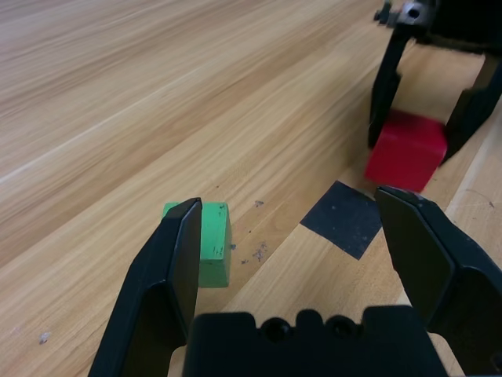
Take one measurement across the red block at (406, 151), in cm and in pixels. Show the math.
Real size ~ 4.0 cm
Opposite edges: (378, 140), (438, 164)
Size in the image = sqrt((438 - 378)**2 + (164 - 140)**2) = 65 px
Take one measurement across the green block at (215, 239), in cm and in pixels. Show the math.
Real size ~ 5.3 cm
Opposite edges: (213, 286), (217, 203)
Size in the image = sqrt((217 - 213)**2 + (286 - 203)**2) = 83 px
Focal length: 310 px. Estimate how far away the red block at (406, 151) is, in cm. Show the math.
Distance from the camera = focal length * real size / size in the image = 310 * 4.0 / 65 = 19.1 cm
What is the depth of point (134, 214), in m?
0.236
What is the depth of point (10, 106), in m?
0.331
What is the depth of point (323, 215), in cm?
23.2
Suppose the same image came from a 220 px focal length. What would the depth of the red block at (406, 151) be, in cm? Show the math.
Distance from the camera = focal length * real size / size in the image = 220 * 4.0 / 65 = 13.5 cm
